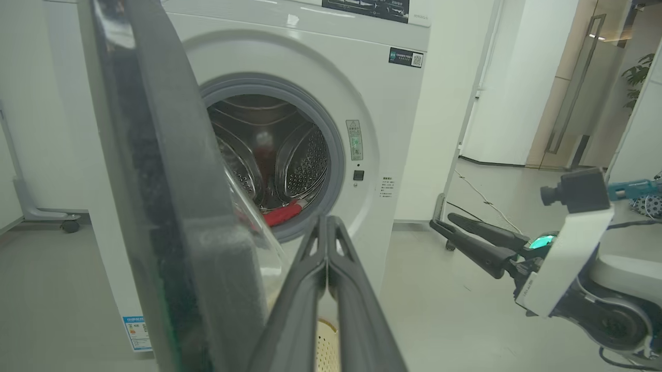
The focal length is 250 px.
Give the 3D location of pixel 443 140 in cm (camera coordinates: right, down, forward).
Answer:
(50.5, -17.9, 112.6)

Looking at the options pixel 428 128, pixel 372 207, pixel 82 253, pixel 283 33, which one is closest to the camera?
pixel 283 33

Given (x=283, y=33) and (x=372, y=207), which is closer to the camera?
(x=283, y=33)

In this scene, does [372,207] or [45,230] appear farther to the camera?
[45,230]

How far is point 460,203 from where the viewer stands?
5.930ft

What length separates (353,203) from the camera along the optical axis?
0.53 meters

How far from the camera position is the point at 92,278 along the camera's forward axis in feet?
2.38

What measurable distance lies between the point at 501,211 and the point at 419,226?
84.3cm

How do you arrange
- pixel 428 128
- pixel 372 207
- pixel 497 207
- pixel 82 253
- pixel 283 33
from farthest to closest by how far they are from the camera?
pixel 497 207 > pixel 428 128 > pixel 82 253 > pixel 372 207 > pixel 283 33

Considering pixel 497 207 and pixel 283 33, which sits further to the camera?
pixel 497 207

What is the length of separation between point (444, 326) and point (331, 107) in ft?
2.32

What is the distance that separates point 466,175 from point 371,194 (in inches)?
94.26

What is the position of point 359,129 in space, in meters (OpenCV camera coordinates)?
(0.055, -0.097, 0.479)

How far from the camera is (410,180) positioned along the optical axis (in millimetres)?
1173

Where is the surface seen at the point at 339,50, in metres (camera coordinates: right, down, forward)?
(0.016, -0.209, 0.405)

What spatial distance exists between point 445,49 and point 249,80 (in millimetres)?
881

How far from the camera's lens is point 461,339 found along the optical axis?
2.283 ft

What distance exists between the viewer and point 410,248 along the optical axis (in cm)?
112.7

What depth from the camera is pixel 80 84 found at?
33.6 centimetres

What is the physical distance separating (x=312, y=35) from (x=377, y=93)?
0.466 ft

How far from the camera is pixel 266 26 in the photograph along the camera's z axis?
36.9 cm

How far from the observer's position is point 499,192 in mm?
2149

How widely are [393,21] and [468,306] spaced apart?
2.847 feet
